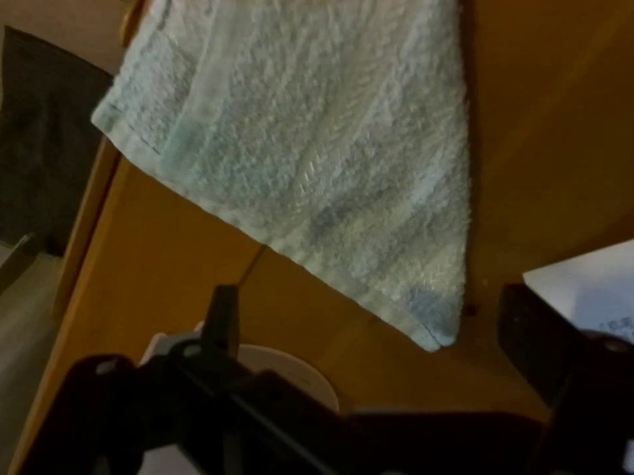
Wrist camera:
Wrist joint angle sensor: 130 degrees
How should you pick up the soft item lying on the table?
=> Pinch a corner and lift gently.
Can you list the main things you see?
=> A towel, a wooden table, a white paper-like item and a round pale object.
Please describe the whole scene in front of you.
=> A pale, worn towel lies across a brown wooden surface, with one corner pointing toward my dark gripper. A white item with printing on it is at the right, and a round, pale object is partly hidden behind the gripper. Beyond the left edge of the surface there is a dark area and a lighter floor.
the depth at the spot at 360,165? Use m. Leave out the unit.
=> 0.240
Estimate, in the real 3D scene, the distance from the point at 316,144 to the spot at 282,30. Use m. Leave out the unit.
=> 0.054
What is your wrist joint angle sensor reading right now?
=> My wrist joint angle sensor reads 130 degrees.
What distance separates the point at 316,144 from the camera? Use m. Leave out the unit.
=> 0.234
